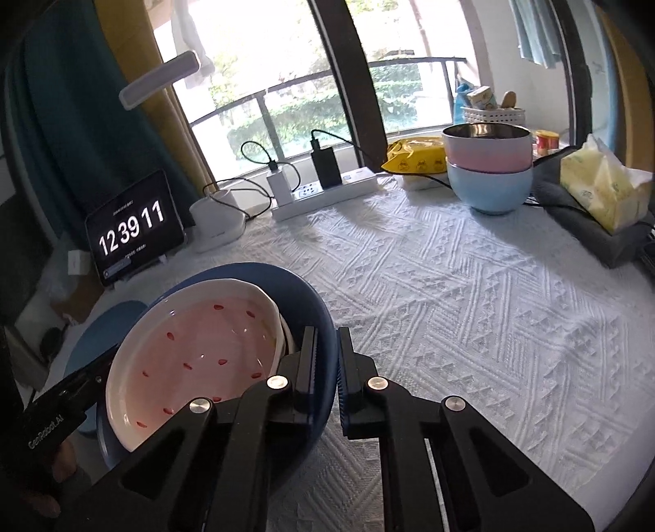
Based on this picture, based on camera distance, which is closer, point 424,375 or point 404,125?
point 424,375

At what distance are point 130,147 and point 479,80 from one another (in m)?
2.25

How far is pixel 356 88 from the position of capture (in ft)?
1.43

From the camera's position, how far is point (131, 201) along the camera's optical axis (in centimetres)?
40.3

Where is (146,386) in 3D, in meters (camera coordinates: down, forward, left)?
(0.078, 0.122, 0.117)

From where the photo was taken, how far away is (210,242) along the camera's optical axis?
41.2 centimetres

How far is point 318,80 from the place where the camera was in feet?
4.85

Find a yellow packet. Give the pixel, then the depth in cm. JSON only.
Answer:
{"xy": [417, 157], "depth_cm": 34.2}

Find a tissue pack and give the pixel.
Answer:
(602,192)

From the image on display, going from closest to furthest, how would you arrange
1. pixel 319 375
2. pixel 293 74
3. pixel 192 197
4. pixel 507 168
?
pixel 319 375
pixel 507 168
pixel 192 197
pixel 293 74

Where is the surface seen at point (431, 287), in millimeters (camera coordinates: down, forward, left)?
(18, 211, -96)

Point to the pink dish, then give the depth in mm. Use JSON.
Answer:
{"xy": [204, 339], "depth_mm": 156}

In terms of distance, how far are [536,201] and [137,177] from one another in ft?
2.39

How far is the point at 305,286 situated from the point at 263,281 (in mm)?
37

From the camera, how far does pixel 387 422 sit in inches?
2.40

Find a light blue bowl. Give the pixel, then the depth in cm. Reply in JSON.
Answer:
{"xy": [489, 188], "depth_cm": 22.1}

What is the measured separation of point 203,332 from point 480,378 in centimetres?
19.2

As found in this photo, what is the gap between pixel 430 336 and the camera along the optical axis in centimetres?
17.5

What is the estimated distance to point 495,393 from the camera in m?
0.12

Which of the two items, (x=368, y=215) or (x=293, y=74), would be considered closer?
(x=368, y=215)

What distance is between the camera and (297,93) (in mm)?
1530
